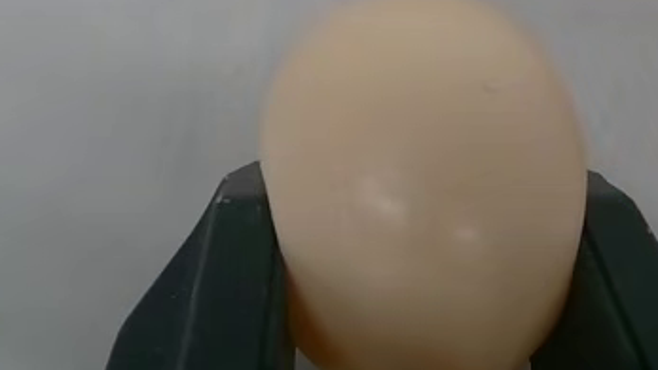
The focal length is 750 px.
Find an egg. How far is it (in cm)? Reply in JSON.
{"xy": [425, 164], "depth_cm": 7.0}
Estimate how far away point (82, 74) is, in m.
0.109
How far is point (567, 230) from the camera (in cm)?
7.2
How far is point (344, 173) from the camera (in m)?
0.071
